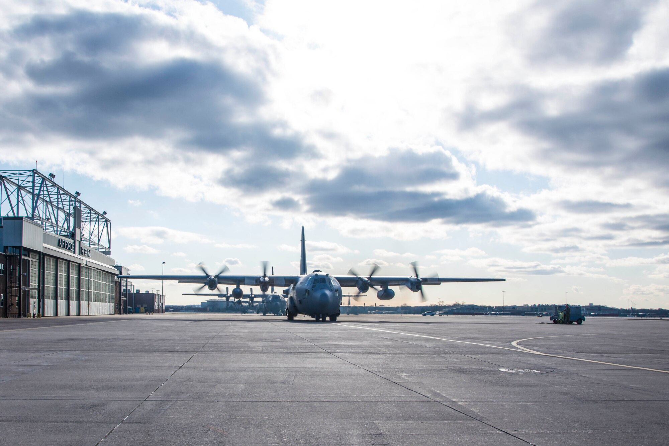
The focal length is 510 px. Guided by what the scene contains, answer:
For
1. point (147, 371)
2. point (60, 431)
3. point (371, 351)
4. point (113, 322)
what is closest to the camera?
point (60, 431)

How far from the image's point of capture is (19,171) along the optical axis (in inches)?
2756

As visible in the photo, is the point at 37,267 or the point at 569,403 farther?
the point at 37,267

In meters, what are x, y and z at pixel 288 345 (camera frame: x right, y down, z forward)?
(-1.72, 4.54, 19.02)

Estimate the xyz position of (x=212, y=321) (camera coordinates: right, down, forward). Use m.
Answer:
(-11.87, 9.58, 49.72)

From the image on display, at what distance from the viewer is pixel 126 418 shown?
707 cm

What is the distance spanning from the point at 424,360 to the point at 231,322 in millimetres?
36803

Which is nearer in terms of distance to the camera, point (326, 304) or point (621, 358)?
point (621, 358)

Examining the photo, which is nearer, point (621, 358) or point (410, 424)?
point (410, 424)

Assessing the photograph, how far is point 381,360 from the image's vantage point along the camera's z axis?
14125 millimetres

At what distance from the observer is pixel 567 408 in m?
8.02

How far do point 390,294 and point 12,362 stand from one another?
43537 millimetres

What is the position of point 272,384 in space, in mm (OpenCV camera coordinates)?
(-1204, 3125, 9883)

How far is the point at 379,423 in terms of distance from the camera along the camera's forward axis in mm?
6953

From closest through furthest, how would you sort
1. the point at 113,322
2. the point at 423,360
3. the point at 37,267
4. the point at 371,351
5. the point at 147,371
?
1. the point at 147,371
2. the point at 423,360
3. the point at 371,351
4. the point at 113,322
5. the point at 37,267

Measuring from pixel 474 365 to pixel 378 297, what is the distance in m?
39.9

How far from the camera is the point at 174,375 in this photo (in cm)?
1098

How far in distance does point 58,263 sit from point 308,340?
221 ft

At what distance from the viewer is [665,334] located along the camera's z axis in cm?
3250

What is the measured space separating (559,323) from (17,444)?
57553 millimetres

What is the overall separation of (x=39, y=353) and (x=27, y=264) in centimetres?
5879

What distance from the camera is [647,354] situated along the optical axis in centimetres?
1736

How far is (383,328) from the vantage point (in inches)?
1331
